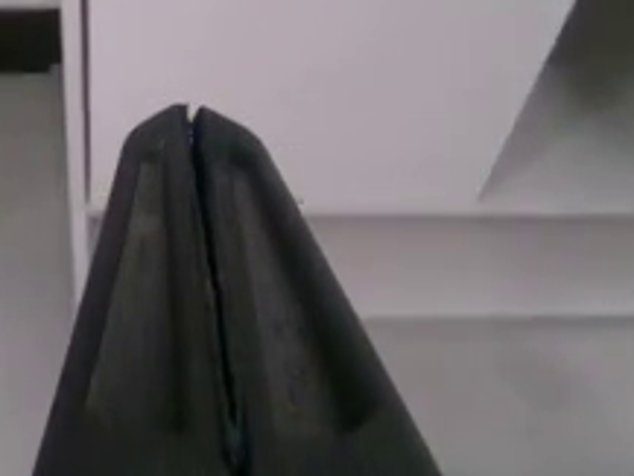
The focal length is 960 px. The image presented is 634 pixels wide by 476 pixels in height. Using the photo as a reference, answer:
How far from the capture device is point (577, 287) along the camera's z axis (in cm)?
86.2

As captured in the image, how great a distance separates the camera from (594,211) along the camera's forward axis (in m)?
0.737

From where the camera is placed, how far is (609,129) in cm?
77.8

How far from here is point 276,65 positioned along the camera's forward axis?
577mm

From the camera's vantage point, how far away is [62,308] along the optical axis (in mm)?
778

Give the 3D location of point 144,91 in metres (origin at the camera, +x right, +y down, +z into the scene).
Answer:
(-0.105, -0.089, 0.572)

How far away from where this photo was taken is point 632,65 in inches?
32.34

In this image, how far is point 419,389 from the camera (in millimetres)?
810

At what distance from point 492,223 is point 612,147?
123mm

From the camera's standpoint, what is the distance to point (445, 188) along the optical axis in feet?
2.305

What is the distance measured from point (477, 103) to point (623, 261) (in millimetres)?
299

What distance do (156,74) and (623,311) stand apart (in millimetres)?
485

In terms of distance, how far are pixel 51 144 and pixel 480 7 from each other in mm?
458

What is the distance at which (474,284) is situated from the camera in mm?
843

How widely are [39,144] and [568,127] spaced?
45.5cm

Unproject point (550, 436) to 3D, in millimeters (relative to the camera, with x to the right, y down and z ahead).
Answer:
(178, 156, 818)

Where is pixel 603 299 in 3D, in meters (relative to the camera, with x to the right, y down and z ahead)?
(0.231, 0.050, 0.864)
